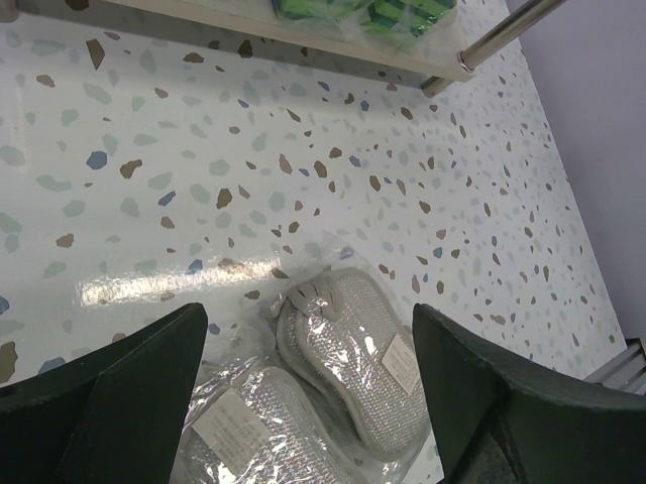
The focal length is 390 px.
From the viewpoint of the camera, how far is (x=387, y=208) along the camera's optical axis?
0.43 m

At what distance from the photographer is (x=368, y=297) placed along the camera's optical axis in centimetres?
31.6

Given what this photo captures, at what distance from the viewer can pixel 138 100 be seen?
12.22 inches

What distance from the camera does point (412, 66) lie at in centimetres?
43.6

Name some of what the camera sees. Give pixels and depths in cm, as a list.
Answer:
- bundles [354,343]: 29.2 cm

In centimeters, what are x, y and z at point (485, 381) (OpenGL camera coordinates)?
(3.3, -2.9, -8.2)

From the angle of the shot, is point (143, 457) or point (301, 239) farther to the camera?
point (301, 239)

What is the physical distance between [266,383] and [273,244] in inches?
5.04

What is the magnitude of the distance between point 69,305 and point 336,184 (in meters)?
0.25

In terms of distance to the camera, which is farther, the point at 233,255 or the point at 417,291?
the point at 417,291

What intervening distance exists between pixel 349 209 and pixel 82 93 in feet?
0.81

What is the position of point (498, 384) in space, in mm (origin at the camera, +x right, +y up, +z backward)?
(33, -27, -76)

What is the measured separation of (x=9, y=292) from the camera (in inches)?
9.21

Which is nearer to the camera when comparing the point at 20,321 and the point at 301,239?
the point at 20,321

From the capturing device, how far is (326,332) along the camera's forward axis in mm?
283

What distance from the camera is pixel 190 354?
0.426 feet

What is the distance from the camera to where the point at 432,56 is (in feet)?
1.47

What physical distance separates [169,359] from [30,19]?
30.9cm
